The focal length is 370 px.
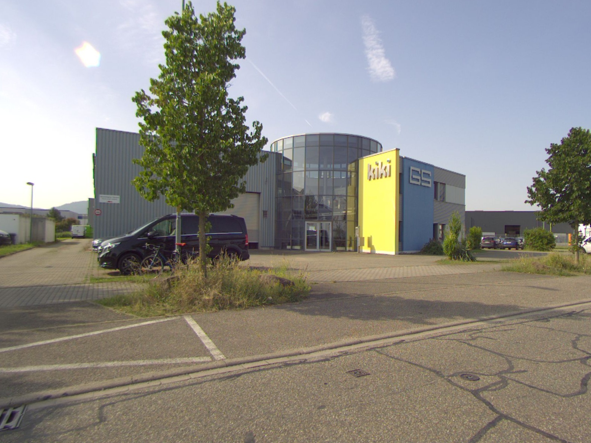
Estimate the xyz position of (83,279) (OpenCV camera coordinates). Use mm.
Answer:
(-5610, 1478, 9861)

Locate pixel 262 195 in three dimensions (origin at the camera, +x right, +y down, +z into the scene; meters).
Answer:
(-2.72, -2.02, 30.15)

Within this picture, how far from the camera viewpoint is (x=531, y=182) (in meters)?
16.0

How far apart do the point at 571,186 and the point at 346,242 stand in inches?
712

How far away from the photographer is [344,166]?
1123 inches

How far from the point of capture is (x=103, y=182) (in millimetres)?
24720

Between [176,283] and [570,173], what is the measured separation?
49.0 feet

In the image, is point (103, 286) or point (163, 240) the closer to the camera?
point (103, 286)

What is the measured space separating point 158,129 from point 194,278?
9.23 feet

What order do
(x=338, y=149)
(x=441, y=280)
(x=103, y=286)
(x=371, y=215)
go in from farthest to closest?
(x=338, y=149) → (x=371, y=215) → (x=441, y=280) → (x=103, y=286)

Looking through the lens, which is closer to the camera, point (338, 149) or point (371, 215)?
point (371, 215)

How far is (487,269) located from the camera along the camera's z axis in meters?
13.2

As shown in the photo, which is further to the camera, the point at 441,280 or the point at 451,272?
the point at 451,272

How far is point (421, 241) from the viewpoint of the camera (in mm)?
28291

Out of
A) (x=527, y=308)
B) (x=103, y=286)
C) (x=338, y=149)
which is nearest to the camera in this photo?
(x=527, y=308)

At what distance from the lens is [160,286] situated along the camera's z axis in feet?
24.6

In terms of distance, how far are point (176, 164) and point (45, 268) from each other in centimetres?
891

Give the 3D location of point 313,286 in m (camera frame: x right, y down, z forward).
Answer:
(0.46, 1.57, 9.13)

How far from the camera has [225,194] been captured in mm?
7757

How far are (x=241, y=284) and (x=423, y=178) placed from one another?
79.7 feet

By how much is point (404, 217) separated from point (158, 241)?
1936 cm

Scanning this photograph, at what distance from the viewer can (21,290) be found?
829cm

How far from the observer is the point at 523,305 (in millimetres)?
7406
